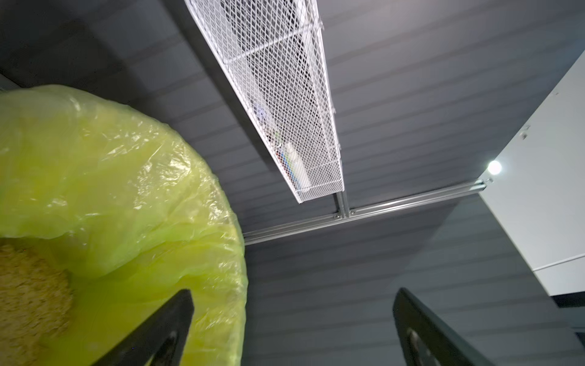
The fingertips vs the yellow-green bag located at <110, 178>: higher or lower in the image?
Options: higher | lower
lower
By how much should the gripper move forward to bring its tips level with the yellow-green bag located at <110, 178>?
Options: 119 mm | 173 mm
119 mm
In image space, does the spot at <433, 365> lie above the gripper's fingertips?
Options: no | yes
no
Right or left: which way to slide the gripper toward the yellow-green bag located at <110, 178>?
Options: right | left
left
